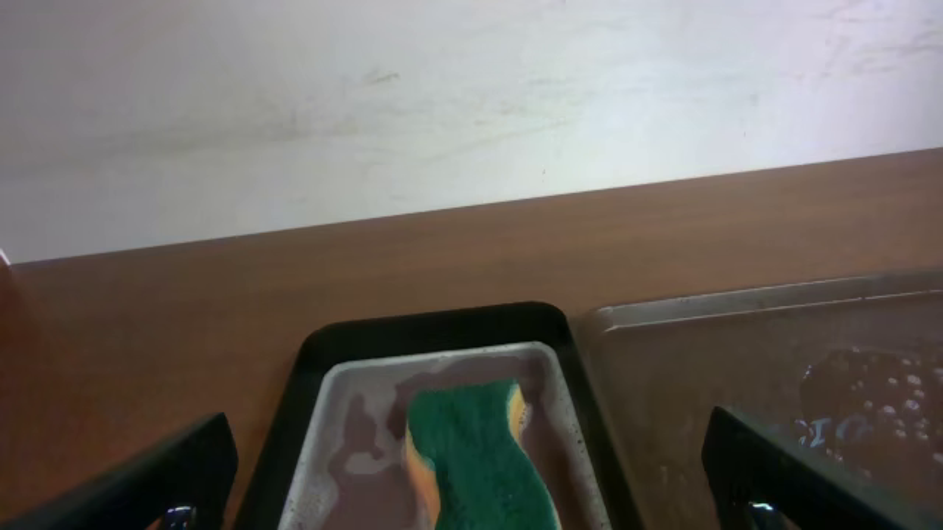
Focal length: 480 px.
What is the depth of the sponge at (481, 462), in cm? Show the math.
True size ~ 6.2 cm
Edges: (412, 482), (521, 451)
Size in pixels = sqrt((521 - 412)**2 + (482 - 451)**2) = 113 px
Depth = focal length * true size / size in pixels = 480 * 6.2 / 113 = 26.3 cm
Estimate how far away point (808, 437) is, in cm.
27.9
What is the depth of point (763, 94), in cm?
59.4
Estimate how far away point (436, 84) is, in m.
0.550
